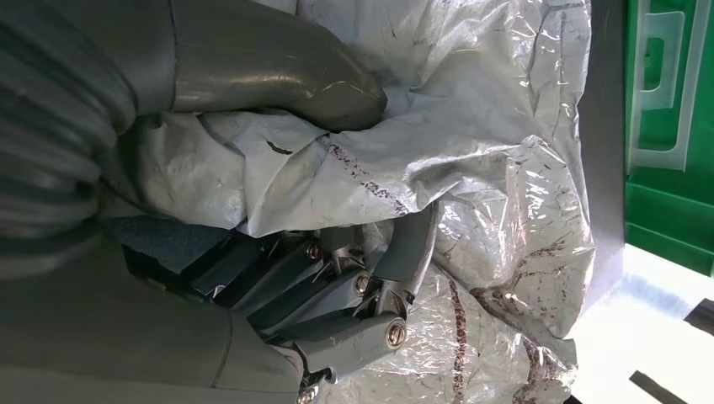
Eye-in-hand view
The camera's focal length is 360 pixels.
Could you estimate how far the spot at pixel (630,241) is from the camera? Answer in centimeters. That's 33.7 cm.
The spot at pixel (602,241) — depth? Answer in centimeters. Maybe 31.0 cm.
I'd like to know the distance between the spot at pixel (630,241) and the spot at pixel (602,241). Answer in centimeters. My estimate is 5.3 cm.
